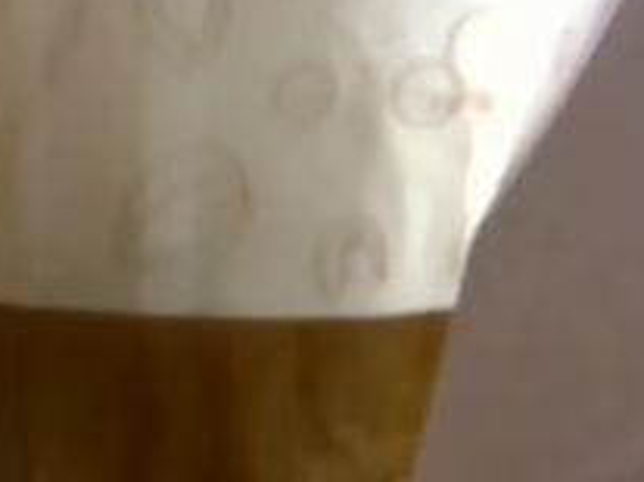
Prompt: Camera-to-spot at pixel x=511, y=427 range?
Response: About 10.5 inches

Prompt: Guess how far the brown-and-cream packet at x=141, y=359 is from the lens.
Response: About 2.2 inches

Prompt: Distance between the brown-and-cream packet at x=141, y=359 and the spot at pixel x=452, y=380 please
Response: About 8.5 inches

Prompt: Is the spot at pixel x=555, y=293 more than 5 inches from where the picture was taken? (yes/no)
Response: Yes

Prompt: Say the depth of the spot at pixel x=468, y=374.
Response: About 10.5 inches

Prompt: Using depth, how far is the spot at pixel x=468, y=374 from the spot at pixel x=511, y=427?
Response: About 0.7 inches

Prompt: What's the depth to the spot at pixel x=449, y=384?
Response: About 10.5 inches

